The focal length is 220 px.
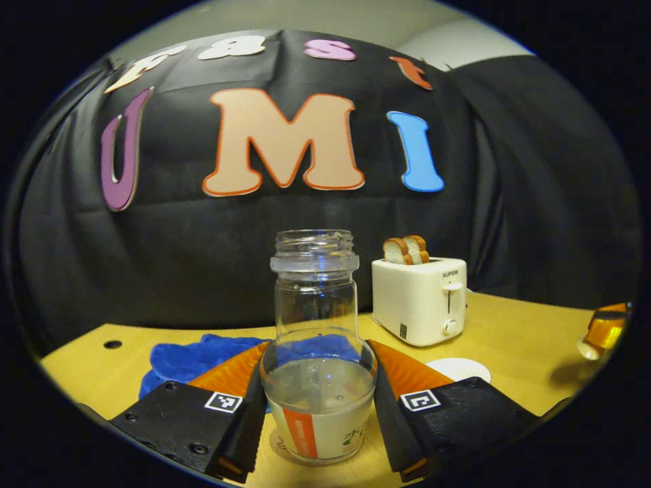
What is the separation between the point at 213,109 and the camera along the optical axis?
36.6 cm

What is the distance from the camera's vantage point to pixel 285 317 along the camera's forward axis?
95 millimetres

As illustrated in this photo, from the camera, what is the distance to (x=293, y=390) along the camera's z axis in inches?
3.20

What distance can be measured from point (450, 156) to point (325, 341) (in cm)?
70.9

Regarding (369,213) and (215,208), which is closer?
(215,208)

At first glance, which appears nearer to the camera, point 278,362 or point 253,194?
point 278,362

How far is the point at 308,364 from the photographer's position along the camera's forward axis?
0.288 ft

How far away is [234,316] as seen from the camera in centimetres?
43.5

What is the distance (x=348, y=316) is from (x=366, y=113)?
22.77 inches

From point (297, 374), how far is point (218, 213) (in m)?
0.406

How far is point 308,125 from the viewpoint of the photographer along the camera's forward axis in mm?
429

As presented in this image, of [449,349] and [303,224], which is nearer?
[449,349]

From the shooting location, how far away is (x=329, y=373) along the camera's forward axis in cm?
8.6

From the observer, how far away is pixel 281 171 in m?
0.420

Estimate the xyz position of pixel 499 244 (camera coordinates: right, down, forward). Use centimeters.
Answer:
(55.0, -0.2, 52.4)

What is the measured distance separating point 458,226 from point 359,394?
590mm

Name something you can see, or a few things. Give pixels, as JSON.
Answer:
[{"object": "clear water bottle", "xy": [315, 298]}]

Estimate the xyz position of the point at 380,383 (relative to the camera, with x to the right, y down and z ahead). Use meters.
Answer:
(0.030, 0.082, 0.089)
